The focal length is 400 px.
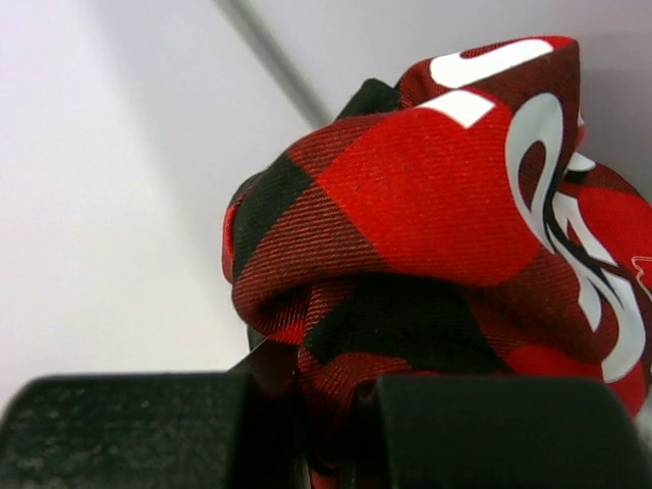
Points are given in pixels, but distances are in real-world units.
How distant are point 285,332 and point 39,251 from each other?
1.788 feet

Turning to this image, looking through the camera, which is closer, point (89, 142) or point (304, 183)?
point (304, 183)

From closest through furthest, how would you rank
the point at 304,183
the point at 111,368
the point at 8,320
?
the point at 304,183 < the point at 8,320 < the point at 111,368

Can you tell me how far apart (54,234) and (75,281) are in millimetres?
72

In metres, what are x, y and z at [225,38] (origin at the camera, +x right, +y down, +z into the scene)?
(-0.123, -0.248, 0.465)

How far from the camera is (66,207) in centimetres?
48.8

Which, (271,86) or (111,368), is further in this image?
(111,368)

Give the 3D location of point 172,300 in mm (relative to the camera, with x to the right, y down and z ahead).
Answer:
(-238, 77, 602)

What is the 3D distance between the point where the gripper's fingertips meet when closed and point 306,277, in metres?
0.066

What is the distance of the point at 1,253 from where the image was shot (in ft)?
1.601

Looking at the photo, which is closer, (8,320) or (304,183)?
(304,183)

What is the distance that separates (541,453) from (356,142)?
0.066 meters

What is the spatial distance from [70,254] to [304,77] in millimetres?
376

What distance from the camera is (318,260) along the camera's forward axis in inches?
3.27

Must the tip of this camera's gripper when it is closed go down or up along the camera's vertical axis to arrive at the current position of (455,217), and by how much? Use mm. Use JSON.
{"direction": "up", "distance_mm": 26}

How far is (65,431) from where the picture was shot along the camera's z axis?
0.031 m

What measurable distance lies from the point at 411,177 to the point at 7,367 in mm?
686

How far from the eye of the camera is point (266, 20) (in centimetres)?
43.2

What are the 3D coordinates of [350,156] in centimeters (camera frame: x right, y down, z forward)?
(0.4, -1.9, 8.2)

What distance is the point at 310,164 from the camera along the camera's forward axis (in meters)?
0.082

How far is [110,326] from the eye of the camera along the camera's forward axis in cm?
58.3

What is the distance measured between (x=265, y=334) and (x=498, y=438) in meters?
0.069

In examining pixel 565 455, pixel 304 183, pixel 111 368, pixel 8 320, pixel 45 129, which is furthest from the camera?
pixel 111 368

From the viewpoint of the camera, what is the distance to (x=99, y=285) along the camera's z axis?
1.806ft

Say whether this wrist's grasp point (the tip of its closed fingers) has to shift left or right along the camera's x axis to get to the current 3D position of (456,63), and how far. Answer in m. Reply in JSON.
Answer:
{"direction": "right", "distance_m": 0.039}

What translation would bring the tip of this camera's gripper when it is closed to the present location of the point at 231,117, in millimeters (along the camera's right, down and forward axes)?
(-124, -187, 359)

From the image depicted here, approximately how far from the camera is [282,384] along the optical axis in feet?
0.220
